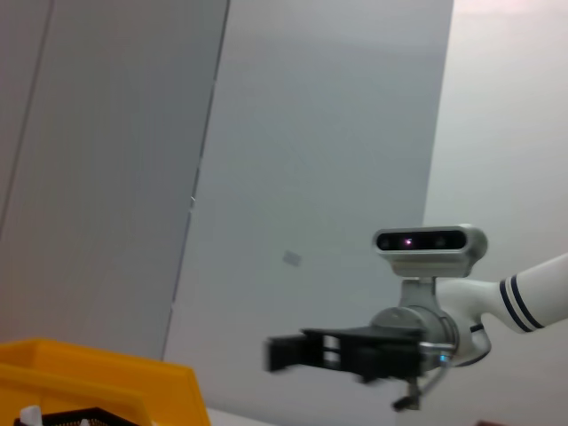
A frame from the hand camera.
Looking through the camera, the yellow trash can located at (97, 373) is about 58.2 cm away.
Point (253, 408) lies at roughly 89.1 cm from the camera.
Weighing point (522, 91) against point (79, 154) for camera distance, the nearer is point (79, 154).
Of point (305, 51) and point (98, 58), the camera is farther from point (305, 51).
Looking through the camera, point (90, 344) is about 74.6 cm away.
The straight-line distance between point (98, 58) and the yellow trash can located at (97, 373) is 38.3 cm.
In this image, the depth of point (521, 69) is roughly 231.1 cm.
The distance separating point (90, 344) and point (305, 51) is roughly 59.4 cm.
